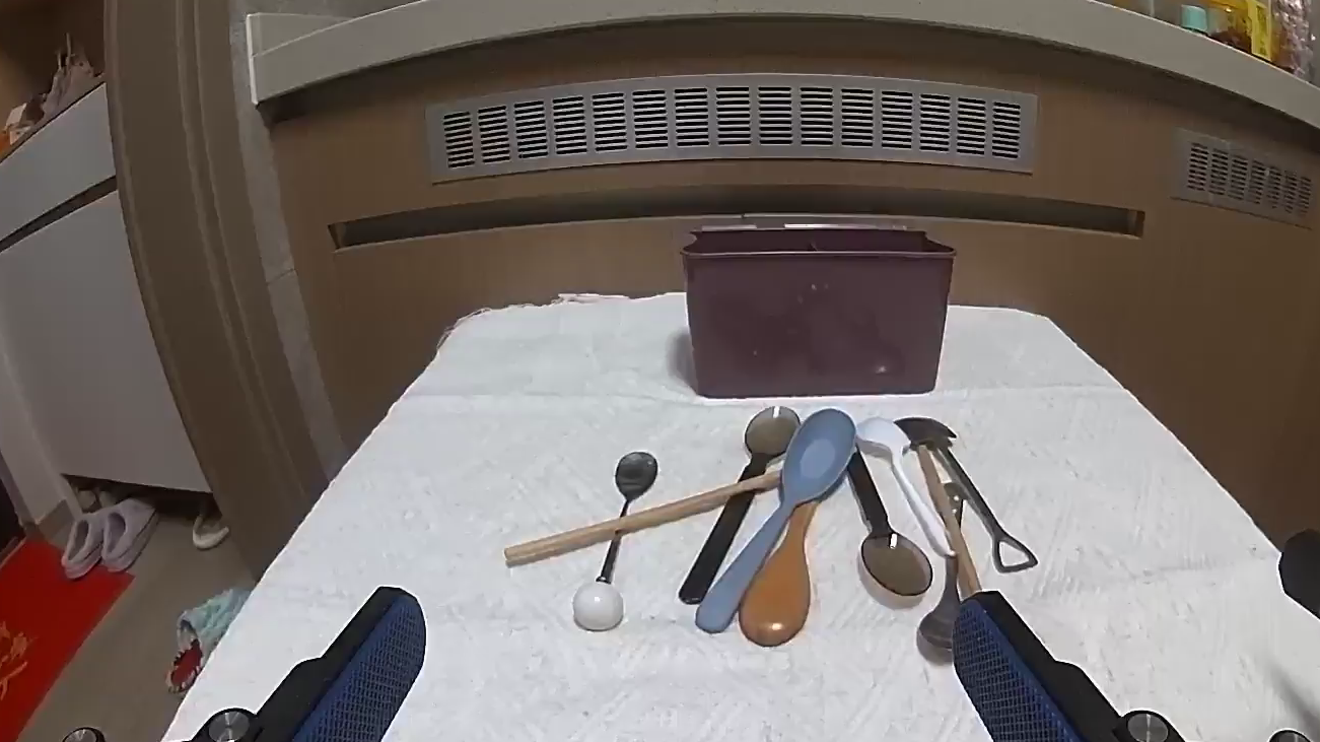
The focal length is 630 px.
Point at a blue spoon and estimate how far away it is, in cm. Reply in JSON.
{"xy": [822, 446], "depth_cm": 34.2}
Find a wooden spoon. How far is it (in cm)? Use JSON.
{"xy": [776, 597], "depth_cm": 26.3}
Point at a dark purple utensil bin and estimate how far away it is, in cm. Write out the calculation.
Position in the image: (799, 309)
Opposite edges: (688, 313), (946, 306)
Size in the image = sqrt((946 - 688)**2 + (313 - 306)**2) = 258 px
True size ~ 17.9 cm
Depth = focal length * true size / size in the image = 630 * 17.9 / 258 = 43.7 cm
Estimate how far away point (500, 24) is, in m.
0.46
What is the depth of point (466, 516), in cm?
33.3
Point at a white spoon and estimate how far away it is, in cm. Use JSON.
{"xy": [878, 431], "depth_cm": 37.6}
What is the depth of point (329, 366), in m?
0.67
